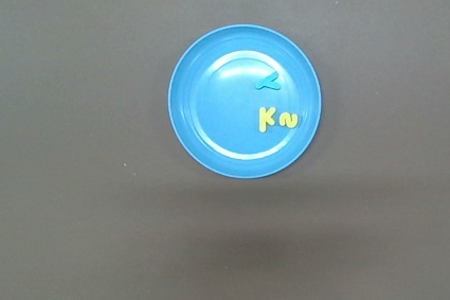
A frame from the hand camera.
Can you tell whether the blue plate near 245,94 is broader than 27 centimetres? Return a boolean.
False
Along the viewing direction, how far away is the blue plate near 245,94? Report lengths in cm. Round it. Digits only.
55
